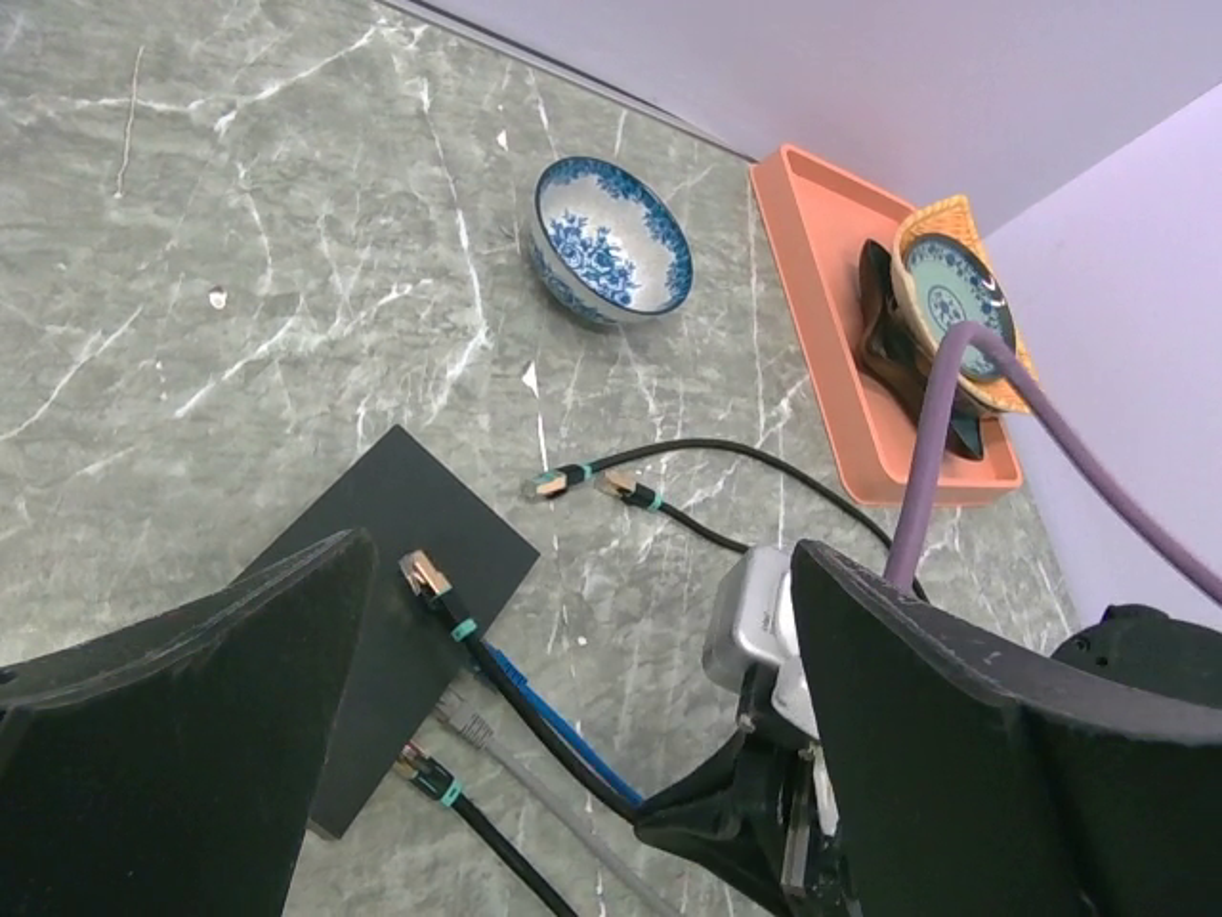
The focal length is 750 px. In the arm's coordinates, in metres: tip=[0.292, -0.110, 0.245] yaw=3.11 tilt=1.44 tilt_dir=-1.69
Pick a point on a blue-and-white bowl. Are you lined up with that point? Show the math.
Blue-and-white bowl: at (608, 247)
Where the gripper would land if it went straight down: (293, 732)
Error right in the picture ≈ 0.134 m
Error up in the picture ≈ 0.337 m
Picture right, in the arm's axes = (cos(yaw), sin(yaw)) = (cos(3.11), sin(3.11)) = (-1.000, 0.032)
Picture up, in the arm's axes = (-sin(yaw), cos(yaw)) = (-0.032, -1.000)
Move = error right × picture right + error up × picture up = 0.134 × (-1.000, 0.032) + 0.337 × (-0.032, -1.000) = (-0.145, -0.333) m
Target = tip + move = (0.292, -0.110) + (-0.145, -0.333) = (0.147, -0.443) m
Distance to move = √((-0.145)² + (-0.333)²) = 0.363 m
Lined up (within 0.02 m)? 0.363 ≥ 0.02, so no
